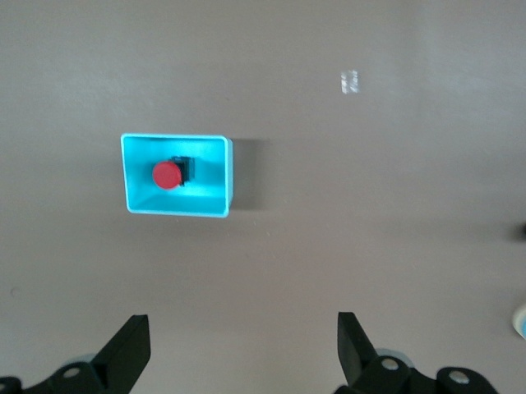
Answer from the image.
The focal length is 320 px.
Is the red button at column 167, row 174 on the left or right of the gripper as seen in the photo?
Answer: left
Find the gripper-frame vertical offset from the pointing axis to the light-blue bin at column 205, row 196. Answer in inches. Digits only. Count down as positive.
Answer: -1.5
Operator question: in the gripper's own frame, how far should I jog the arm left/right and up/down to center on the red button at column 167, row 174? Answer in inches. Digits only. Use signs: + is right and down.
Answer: -4.7, -2.9
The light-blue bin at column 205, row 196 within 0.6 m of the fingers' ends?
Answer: Yes.
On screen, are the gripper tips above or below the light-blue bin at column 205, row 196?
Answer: Below.
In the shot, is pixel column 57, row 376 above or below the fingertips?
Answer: Below.
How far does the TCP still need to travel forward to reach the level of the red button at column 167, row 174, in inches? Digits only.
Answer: 10.3
